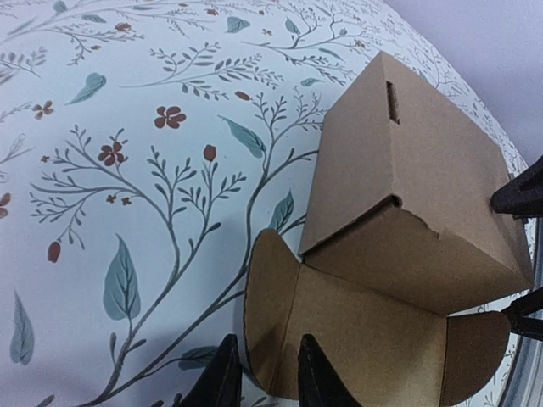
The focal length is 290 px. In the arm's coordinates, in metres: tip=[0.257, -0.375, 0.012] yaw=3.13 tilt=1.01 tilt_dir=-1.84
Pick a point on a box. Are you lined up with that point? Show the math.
Box: pixel (405, 246)
Going straight down, the gripper lands at: (268, 348)
Offset right in the picture ~ 0.039 m
Offset up in the picture ~ 0.031 m
Picture right, in the arm's axes = (cos(yaw), sin(yaw)) = (cos(3.13), sin(3.13)) = (-1.000, 0.012)
Picture up, in the arm's axes = (-sin(yaw), cos(yaw)) = (-0.012, -1.000)
Move = offset right * picture right + offset up * picture up = 0.039 * (-1.000, 0.012) + 0.031 * (-0.012, -1.000) = (-0.039, -0.031) m
Goal = tip + move = (0.257, -0.375) + (-0.039, -0.031) = (0.218, -0.406) m
Distance to move = sqrt((-0.039)**2 + (-0.031)**2) = 0.050 m
Lined up (within 0.02 m)? 0.050 >= 0.02, so no
